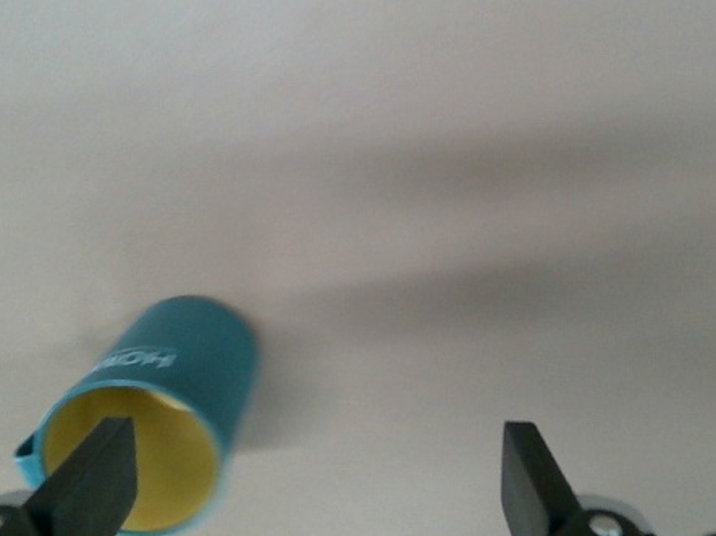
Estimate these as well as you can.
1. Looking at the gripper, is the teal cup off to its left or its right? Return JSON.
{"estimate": "left"}
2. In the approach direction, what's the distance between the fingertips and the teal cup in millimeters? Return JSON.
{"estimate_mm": 106}
